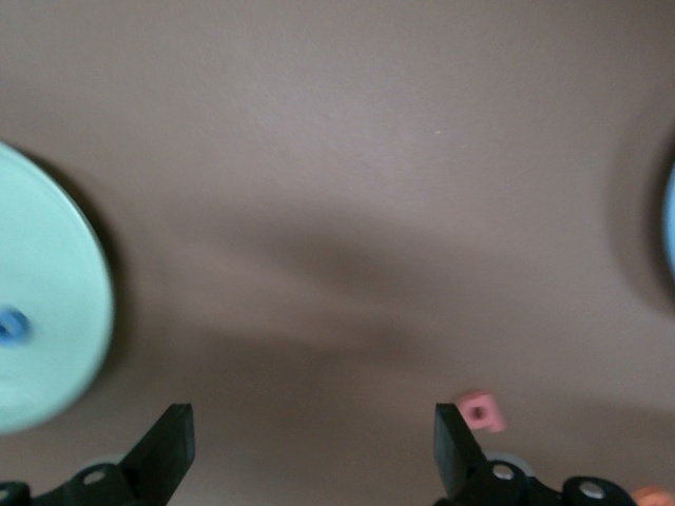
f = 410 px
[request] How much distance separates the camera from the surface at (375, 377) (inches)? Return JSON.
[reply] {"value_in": 11.5}
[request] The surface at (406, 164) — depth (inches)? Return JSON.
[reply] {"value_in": 10.4}
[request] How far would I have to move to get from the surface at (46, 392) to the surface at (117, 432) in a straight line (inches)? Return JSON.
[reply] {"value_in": 2.3}
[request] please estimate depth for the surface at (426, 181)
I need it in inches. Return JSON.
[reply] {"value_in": 10.5}
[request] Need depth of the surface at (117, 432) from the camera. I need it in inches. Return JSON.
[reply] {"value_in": 11.9}
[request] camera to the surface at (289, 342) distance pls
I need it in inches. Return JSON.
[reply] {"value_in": 11.3}
